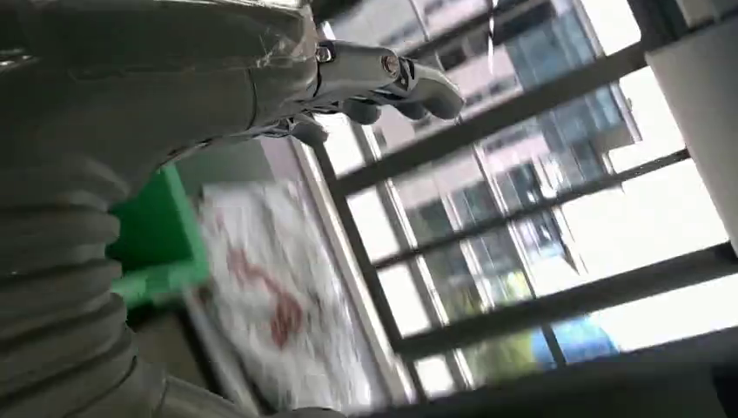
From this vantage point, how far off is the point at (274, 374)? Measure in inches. 15.4 in.
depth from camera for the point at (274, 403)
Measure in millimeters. 378 mm.
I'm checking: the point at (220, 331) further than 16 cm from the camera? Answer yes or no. Yes.
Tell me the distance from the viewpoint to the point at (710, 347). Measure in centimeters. 24.2 cm.
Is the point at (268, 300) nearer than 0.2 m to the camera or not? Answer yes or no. No.
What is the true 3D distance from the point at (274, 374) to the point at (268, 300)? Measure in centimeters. 8.1 cm.
